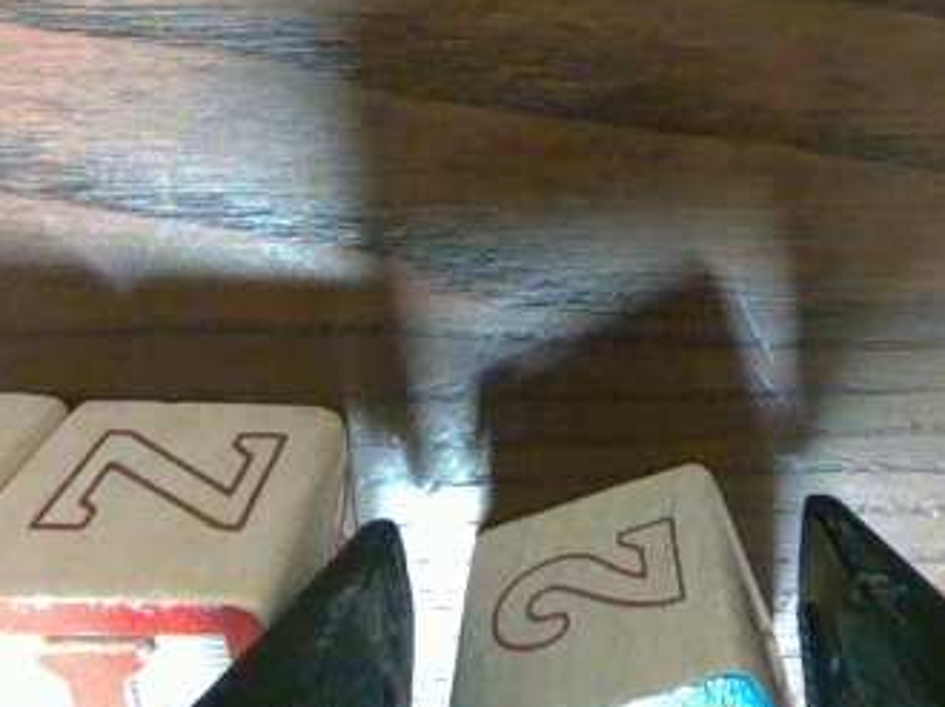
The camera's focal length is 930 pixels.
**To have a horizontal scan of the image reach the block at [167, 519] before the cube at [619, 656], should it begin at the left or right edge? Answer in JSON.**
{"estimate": "left"}

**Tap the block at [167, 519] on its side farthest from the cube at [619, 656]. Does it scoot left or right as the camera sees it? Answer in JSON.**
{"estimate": "right"}

